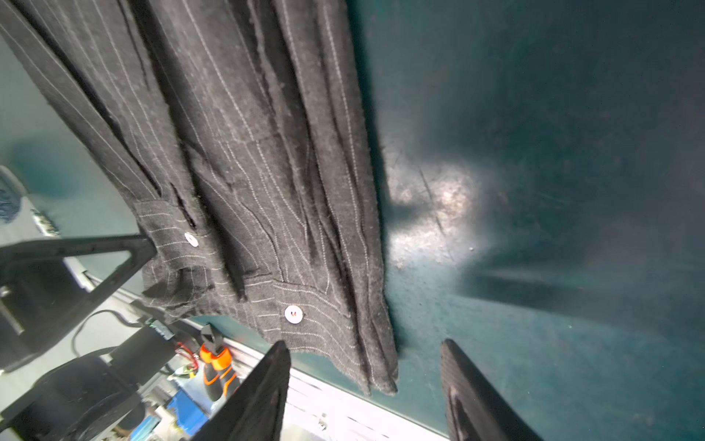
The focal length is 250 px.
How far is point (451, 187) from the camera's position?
0.291 ft

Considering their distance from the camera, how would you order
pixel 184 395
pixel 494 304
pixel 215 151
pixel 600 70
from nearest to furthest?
pixel 600 70 → pixel 494 304 → pixel 215 151 → pixel 184 395

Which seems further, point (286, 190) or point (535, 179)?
point (286, 190)

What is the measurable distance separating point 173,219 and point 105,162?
0.06 meters

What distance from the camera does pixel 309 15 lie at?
77 millimetres

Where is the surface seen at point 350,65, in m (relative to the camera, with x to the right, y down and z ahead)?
(-0.002, -0.046, 0.082)

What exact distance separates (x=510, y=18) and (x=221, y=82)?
0.09m

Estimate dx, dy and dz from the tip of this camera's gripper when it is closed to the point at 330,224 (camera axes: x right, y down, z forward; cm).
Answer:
(-1.1, -4.6, 2.1)

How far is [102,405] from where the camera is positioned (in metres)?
0.29

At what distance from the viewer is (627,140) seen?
6.2 cm

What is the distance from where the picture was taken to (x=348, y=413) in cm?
23.5

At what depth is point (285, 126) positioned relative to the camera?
0.313 ft

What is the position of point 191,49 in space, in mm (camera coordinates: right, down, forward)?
(-59, -55, 88)

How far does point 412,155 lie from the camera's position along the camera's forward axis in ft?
0.29

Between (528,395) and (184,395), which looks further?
(184,395)

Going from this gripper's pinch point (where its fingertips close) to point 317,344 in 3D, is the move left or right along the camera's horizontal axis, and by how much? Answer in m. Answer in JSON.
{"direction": "left", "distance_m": 0.026}

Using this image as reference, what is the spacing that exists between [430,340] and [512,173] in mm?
94

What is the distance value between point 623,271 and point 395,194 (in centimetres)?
7.5

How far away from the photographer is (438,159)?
8.6 cm

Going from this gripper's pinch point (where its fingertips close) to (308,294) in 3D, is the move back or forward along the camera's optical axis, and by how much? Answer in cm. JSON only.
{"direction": "forward", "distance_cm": 5.3}

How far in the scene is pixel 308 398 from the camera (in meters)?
0.27

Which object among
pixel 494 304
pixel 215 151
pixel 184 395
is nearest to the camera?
pixel 494 304

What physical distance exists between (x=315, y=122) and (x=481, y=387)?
0.313 ft

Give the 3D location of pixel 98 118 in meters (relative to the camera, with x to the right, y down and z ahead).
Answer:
(-0.163, -0.056, 0.155)

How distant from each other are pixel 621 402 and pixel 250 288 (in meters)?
0.20

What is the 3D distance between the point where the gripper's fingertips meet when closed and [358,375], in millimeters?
70

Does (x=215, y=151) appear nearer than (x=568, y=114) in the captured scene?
No
